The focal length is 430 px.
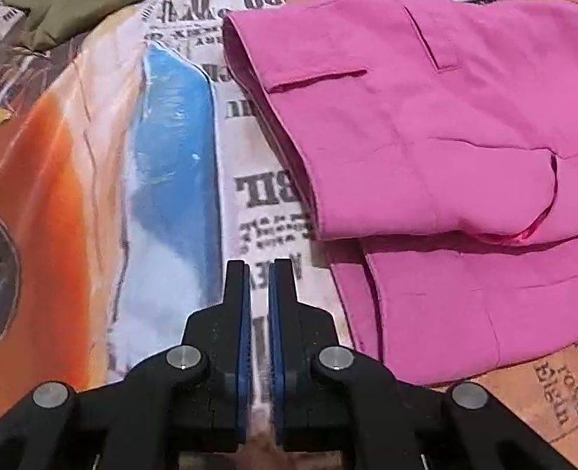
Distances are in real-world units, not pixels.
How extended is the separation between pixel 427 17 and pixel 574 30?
0.523 ft

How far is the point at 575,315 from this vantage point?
14.3 centimetres

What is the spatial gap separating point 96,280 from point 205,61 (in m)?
0.143

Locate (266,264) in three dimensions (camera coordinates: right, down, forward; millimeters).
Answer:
(-8, 11, 165)

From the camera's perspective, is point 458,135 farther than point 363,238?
Yes

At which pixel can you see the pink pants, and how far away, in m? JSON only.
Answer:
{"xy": [468, 120], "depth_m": 0.186}

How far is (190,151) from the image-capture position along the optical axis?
0.202 m

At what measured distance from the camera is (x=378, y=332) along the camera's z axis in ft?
0.473

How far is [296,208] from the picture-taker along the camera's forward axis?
177 millimetres

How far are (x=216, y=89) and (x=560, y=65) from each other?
0.241 metres

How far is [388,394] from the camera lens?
2.80 inches

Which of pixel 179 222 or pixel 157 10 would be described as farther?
pixel 157 10

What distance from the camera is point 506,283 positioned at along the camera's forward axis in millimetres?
152

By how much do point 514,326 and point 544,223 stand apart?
1.95 inches

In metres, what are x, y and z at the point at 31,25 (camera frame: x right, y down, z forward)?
(-0.237, -0.184, 0.307)

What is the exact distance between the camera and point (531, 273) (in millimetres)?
155

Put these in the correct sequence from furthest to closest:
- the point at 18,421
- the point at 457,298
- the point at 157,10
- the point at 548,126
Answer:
the point at 157,10
the point at 548,126
the point at 457,298
the point at 18,421

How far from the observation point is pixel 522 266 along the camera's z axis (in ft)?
0.516
